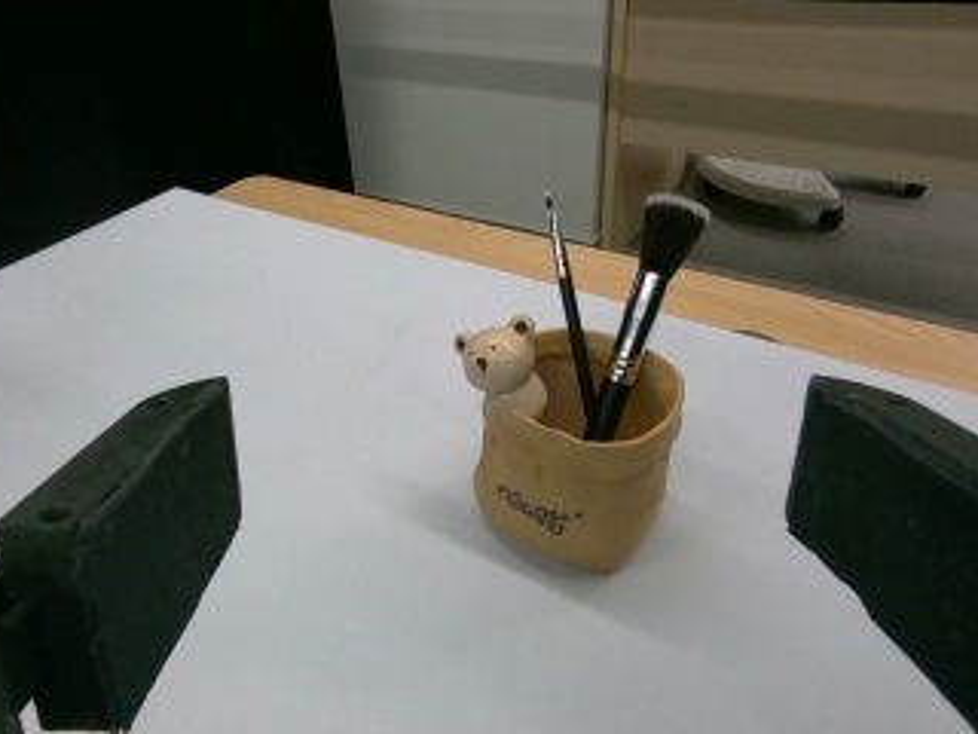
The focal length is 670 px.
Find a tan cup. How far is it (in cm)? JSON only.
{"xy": [569, 493], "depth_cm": 25.1}
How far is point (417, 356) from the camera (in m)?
0.41
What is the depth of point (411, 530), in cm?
30.5
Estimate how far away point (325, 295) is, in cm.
47.8
